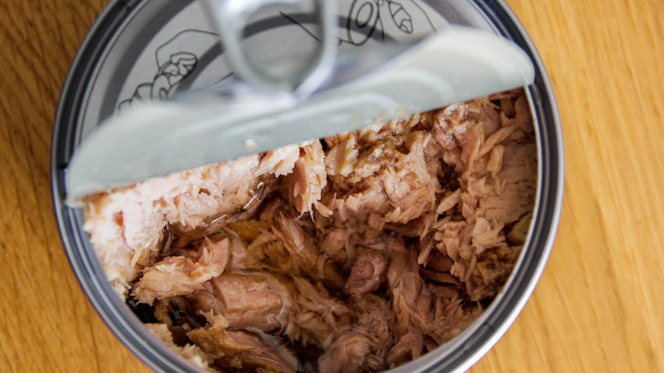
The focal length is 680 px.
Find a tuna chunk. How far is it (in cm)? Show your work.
Pixel: (182, 272)
Edges: (134, 295), (229, 251)
Size in the image = √((229 - 134)² + (295 - 251)²) = 105 px
Actual size ≈ 1.8 cm
Distance = focal length × actual size / size in the image = 680 × 1.8 / 105 = 11.7 cm
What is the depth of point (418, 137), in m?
0.12
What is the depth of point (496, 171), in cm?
11.2
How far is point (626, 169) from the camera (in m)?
0.13
